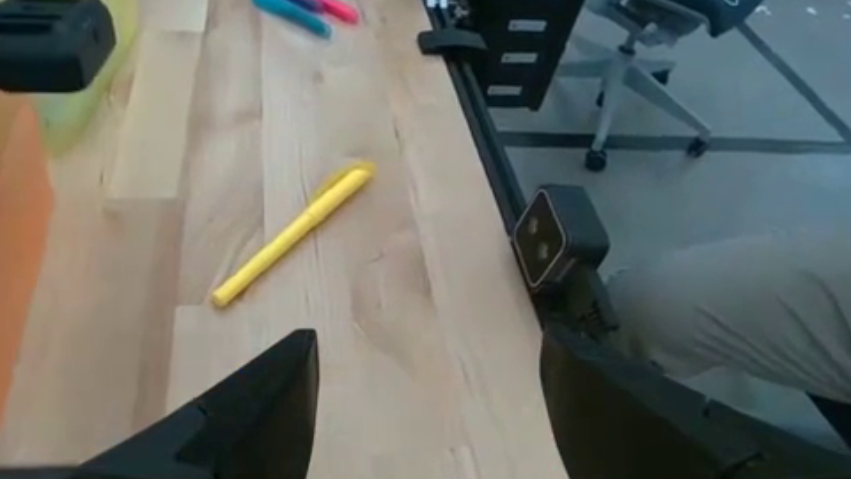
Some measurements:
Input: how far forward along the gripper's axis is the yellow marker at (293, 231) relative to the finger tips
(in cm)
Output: 21.8 centimetres
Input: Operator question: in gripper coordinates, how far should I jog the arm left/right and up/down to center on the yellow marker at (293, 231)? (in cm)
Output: 6.2 centimetres to the left / 4.2 centimetres down
